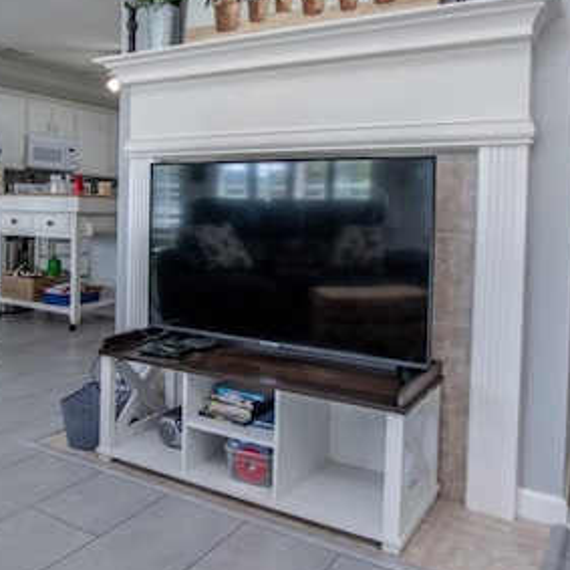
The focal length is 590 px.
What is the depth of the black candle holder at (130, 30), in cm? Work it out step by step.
Edge pixels: (129, 2), (132, 52)
Physical size ≈ 21.7 cm
Size in pixels = sqrt((132 - 129)^2 + (52 - 2)^2) = 50 px
Depth = focal length * physical size / size in pixels = 590 * 21.7 / 50 = 256.1 cm
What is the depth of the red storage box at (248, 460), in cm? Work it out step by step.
Edge pixels: (249, 442), (249, 485)
Physical size ≈ 13.7 cm
Size in pixels = 485 - 442 = 43 px
Depth = focal length * physical size / size in pixels = 590 * 13.7 / 43 = 188.0 cm
